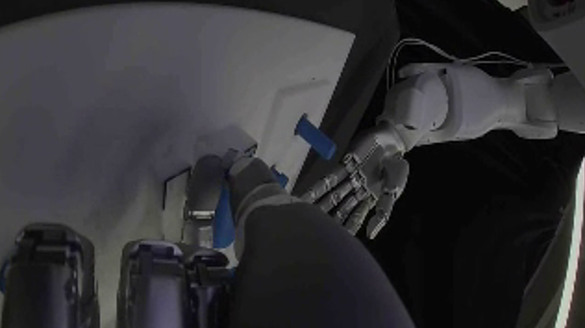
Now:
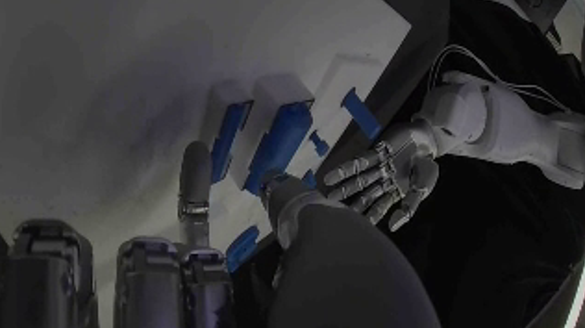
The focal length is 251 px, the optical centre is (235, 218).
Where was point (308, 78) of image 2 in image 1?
[250, 124]
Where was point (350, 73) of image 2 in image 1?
[297, 102]
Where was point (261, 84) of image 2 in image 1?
[201, 146]
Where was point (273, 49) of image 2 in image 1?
[206, 109]
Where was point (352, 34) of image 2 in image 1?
[291, 66]
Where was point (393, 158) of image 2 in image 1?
[361, 166]
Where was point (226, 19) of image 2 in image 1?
[150, 100]
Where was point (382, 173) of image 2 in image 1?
[353, 183]
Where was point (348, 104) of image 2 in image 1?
[302, 132]
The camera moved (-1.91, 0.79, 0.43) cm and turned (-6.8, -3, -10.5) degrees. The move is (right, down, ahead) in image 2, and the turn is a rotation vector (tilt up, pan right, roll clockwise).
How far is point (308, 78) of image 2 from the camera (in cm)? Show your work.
In image 1: (250, 124)
Lens distortion: too large to triangulate
Depth ~ 16.6 cm
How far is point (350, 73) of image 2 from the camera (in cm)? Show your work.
In image 1: (297, 102)
Lens distortion: too large to triangulate
Depth ~ 20.5 cm
